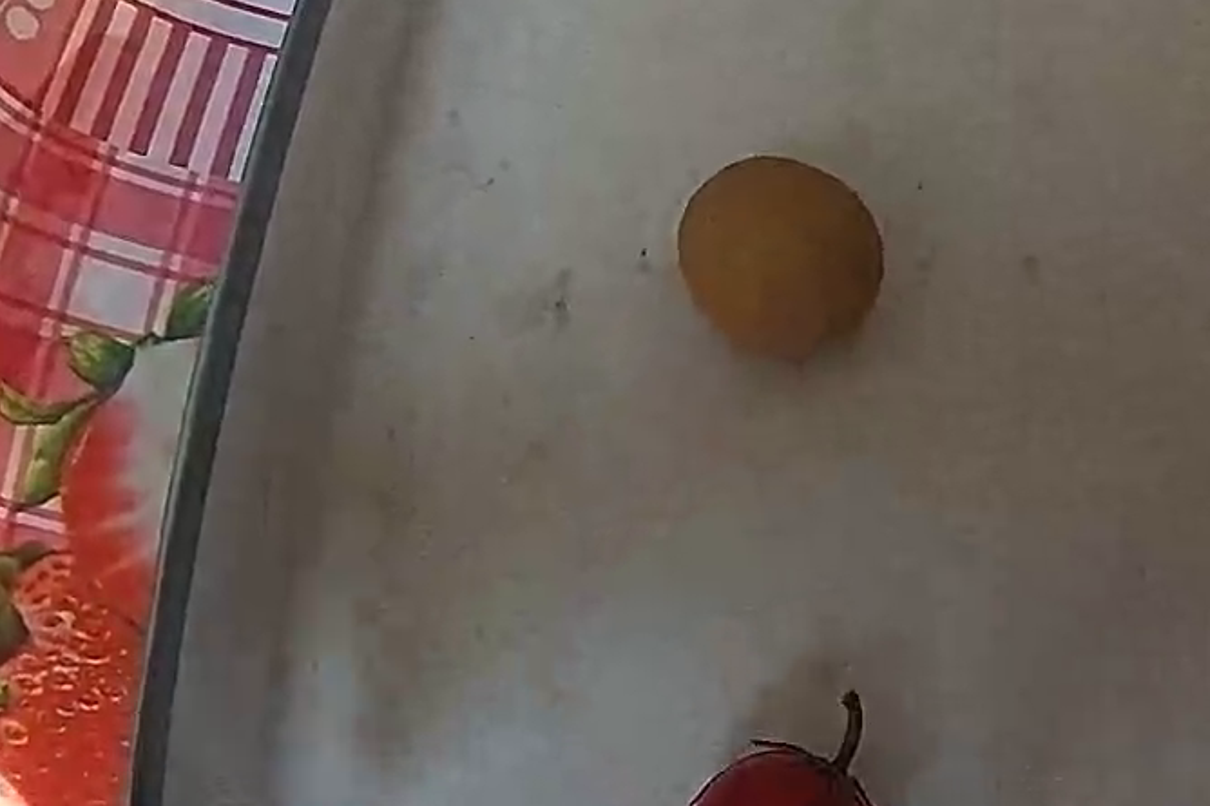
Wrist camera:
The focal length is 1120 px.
(1) Could you tell me whether the yellow fruit @ (x=777, y=238) would fit into a gap 11 mm wide? Return a boolean.
Solution: false
